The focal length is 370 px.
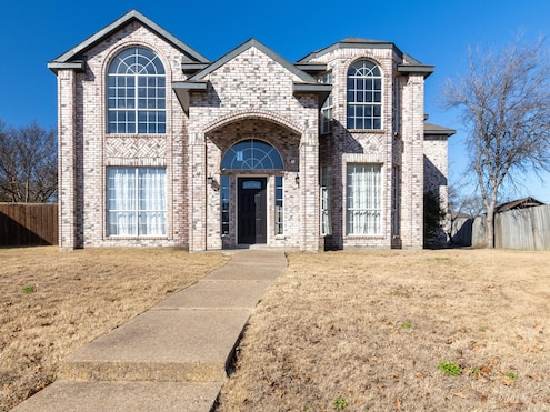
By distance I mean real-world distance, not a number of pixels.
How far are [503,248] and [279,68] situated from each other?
13.9 meters

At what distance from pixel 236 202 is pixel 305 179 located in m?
2.63

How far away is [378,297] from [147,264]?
5830 mm

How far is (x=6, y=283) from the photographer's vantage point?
660cm

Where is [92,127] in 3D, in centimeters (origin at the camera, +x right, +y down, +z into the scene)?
(-664, -288, 1309)

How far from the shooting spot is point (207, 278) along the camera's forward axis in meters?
7.53

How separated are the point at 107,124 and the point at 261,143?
5.72 m

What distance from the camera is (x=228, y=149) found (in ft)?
42.8

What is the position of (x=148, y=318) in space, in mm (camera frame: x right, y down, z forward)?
(-1619, 1428, 4634)

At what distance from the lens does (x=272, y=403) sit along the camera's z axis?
9.55 feet

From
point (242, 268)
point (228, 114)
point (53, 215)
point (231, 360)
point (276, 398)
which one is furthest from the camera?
point (53, 215)

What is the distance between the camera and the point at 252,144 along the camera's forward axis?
43.3 feet

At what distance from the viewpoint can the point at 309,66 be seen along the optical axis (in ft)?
45.9

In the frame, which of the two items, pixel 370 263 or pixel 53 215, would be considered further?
pixel 53 215

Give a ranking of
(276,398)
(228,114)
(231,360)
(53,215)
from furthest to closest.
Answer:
(53,215) > (228,114) > (231,360) > (276,398)

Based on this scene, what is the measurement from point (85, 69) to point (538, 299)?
1446 centimetres

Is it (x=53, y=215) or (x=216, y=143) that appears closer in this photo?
(x=216, y=143)

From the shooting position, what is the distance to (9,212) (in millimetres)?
16466

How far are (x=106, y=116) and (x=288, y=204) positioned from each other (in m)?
7.40

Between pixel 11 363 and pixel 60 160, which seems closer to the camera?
pixel 11 363

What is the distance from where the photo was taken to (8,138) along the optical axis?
2808 centimetres

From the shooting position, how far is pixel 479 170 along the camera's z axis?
18.9 meters

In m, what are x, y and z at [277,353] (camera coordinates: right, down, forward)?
(0.01, 1.45, 3.66)
